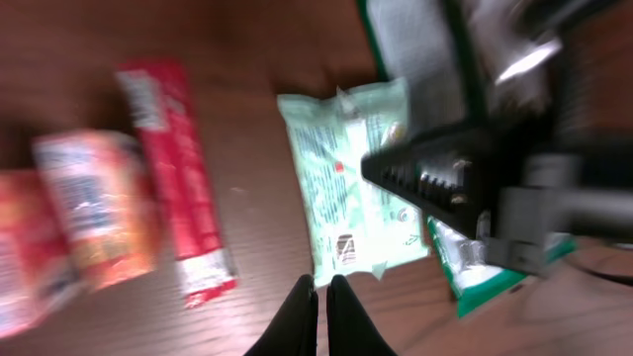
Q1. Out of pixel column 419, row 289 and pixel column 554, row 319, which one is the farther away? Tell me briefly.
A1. Pixel column 554, row 319 sits farther back.

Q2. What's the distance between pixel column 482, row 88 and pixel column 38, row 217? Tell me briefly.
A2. Somewhere around 29.1 cm.

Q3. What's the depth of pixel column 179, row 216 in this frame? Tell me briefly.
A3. Depth: 19.8 cm.

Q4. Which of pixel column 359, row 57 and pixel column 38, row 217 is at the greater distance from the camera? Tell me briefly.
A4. Probably pixel column 359, row 57.

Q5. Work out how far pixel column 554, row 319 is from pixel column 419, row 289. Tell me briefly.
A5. It comes to 15.9 cm.

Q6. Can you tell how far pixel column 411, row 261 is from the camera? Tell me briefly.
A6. It's 25.9 cm away.

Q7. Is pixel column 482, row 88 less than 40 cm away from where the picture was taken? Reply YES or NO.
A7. YES

